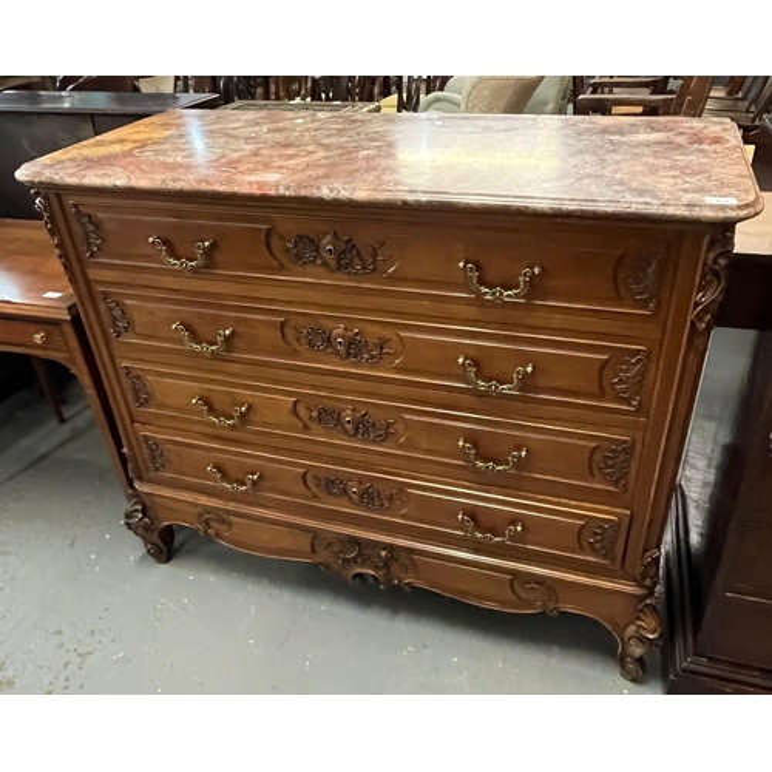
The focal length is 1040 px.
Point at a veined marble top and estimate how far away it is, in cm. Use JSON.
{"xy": [425, 159], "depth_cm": 184.6}
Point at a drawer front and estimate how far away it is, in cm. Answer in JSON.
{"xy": [396, 258], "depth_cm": 178.4}
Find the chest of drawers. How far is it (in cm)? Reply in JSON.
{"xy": [408, 340], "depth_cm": 186.6}
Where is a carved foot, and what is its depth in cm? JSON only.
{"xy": [639, 639], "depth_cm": 204.8}
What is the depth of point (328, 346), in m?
1.93
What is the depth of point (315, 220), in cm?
179.0
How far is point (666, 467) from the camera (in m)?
1.84
